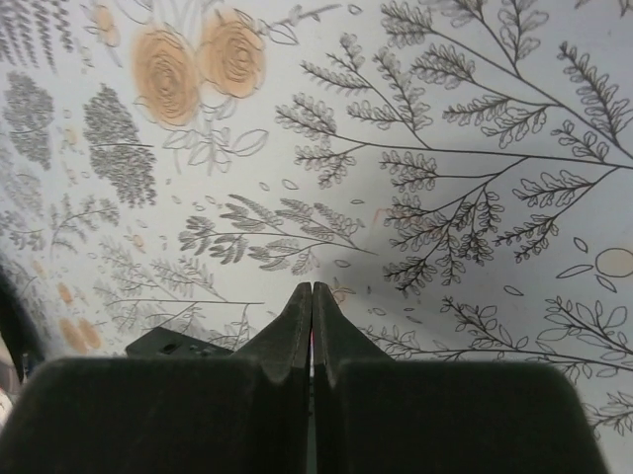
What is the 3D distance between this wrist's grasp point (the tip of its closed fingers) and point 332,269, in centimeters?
1.3

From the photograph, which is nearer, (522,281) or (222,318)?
(522,281)

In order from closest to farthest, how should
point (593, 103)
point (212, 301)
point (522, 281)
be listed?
point (593, 103), point (522, 281), point (212, 301)

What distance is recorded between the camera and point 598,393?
0.118m

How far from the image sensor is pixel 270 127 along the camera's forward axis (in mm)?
145

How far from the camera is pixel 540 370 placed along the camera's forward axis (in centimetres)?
3.4

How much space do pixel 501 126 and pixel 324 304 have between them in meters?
0.071

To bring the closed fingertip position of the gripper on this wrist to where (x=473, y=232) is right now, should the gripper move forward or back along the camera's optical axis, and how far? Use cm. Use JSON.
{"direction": "back", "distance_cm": 2.9}

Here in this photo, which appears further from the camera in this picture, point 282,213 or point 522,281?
point 282,213

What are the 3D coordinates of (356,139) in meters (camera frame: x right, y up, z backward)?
(0.013, 0.034, -0.129)

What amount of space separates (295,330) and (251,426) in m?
0.062

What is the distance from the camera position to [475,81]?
10.4 centimetres

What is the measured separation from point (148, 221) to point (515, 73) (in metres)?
0.185

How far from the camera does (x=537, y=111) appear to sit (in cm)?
9.9

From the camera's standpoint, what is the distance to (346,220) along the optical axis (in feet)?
0.470

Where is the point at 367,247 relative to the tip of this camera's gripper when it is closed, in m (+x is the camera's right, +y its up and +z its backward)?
(0.020, 0.017, 0.006)

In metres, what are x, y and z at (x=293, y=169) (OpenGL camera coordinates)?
(-0.009, 0.027, -0.147)

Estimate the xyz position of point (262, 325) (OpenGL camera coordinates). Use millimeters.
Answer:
(-27, -42, -193)

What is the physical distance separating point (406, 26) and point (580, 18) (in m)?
0.041

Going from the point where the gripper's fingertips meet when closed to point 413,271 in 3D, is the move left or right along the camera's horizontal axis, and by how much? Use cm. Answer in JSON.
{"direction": "right", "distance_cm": 3.5}

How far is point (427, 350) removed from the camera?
5.75 inches

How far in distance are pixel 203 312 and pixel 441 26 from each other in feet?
0.587

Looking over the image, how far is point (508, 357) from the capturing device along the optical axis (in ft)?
0.425

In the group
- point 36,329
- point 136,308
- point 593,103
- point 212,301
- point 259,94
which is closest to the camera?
point 593,103

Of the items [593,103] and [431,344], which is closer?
[593,103]

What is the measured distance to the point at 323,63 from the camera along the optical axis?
0.410 feet
